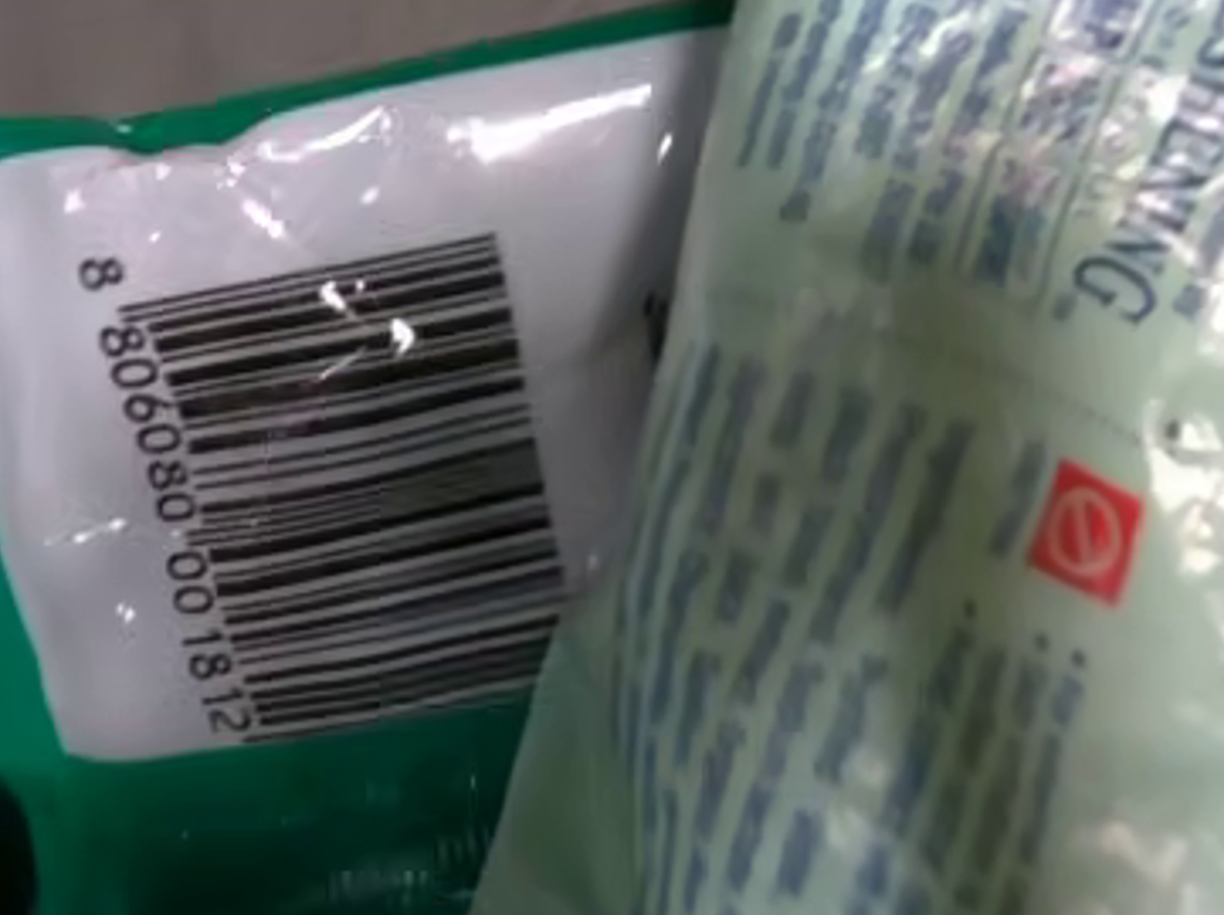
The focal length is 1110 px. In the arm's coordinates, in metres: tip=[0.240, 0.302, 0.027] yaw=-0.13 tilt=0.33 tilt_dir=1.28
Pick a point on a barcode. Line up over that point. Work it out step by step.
Barcode: at (344, 486)
Where the gripper would land: (576, 703)
Offset right in the picture ~ -0.027 m
Offset up in the picture ~ 0.026 m
Picture right, in the arm's axes = (cos(yaw), sin(yaw)) = (cos(-0.13), sin(-0.13)) = (0.992, -0.130)
Picture up, in the arm's axes = (-sin(yaw), cos(yaw)) = (0.130, 0.992)
Move = offset right * picture right + offset up * picture up = -0.027 * (0.992, -0.130) + 0.026 * (0.130, 0.992) = (-0.023, 0.029) m
Target = tip + move = (0.240, 0.302) + (-0.023, 0.029) = (0.217, 0.331) m
Distance to move = sqrt((-0.023)**2 + 0.029**2) = 0.037 m
Lined up already (within 0.02 m)? 0.037 >= 0.02, so no
